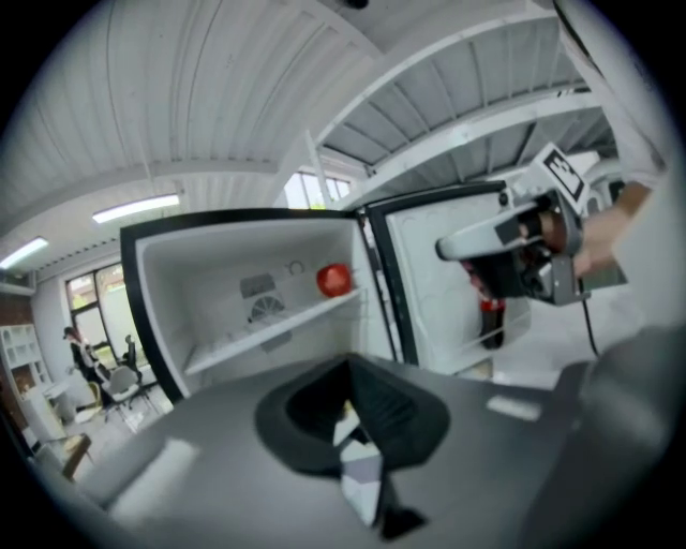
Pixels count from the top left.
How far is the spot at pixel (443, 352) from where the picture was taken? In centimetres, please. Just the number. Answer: 34.8
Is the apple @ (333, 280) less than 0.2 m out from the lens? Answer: No
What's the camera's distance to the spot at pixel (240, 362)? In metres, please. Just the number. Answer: 0.312
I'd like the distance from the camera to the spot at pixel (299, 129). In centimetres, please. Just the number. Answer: 155.6
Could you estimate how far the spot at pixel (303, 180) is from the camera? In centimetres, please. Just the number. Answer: 421.3
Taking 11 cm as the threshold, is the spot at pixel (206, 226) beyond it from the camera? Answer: Yes
